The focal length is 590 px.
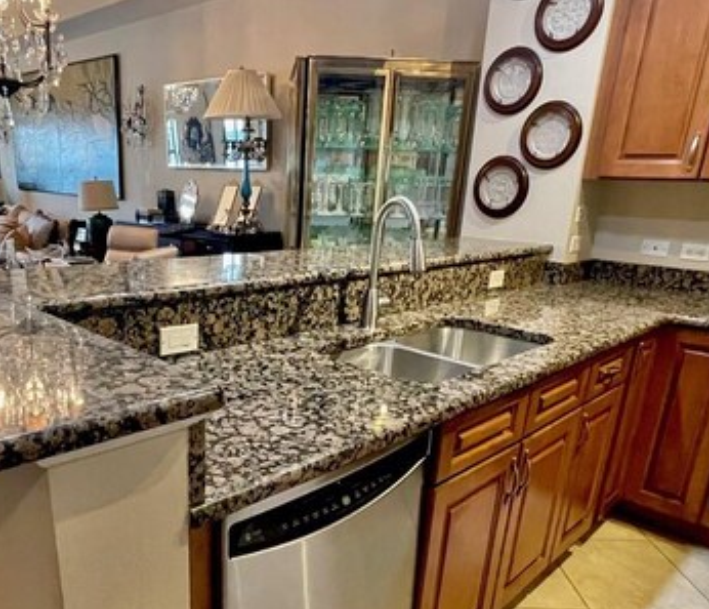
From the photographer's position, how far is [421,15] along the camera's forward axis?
3627 mm

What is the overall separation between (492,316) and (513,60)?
1.34 metres

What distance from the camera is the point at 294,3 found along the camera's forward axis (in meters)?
4.33

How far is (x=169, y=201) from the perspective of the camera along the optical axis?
17.5ft

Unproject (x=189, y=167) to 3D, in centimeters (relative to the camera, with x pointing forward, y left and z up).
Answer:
(524, 139, 111)

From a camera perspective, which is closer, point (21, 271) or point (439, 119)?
point (21, 271)

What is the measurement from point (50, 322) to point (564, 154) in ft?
7.46

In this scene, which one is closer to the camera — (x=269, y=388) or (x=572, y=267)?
(x=269, y=388)

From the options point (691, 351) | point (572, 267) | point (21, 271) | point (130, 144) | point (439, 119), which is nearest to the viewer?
point (21, 271)

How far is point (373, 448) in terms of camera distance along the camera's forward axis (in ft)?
3.42

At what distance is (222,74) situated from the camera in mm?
4974

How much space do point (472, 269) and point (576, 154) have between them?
2.47 ft

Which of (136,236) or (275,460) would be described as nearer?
(275,460)

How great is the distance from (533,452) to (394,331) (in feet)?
1.79

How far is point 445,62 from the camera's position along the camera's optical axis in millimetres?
3263

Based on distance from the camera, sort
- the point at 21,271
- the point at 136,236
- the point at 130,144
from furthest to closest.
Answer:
the point at 130,144, the point at 136,236, the point at 21,271

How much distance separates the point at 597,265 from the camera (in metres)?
2.97

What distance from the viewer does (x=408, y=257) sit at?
2.06 m

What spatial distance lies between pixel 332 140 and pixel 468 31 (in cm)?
94

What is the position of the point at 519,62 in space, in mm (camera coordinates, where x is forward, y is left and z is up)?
(2790, -733, 1041)

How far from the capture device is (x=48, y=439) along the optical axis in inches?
23.4

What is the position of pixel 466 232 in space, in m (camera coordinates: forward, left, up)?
(3.08, -0.57, 0.34)

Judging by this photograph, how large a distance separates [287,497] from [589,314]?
5.40 feet
